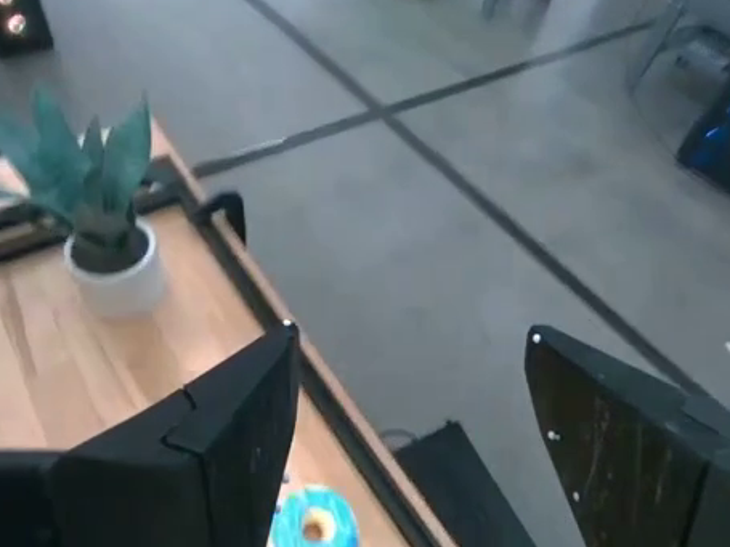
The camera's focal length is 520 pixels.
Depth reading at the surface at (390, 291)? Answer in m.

1.76 metres, roughly.

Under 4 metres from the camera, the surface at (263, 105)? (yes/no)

Yes.

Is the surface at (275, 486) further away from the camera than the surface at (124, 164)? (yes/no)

No.

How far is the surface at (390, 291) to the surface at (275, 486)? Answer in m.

Roughly 1.67 metres in a straight line.

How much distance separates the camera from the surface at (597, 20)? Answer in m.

It's about 3.35 metres away.

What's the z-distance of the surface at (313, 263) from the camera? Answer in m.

Somewhere near 1.79 metres.

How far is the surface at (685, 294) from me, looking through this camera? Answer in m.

It's about 1.95 metres away.

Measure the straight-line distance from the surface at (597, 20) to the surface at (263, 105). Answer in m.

That's roughly 2.39 metres.

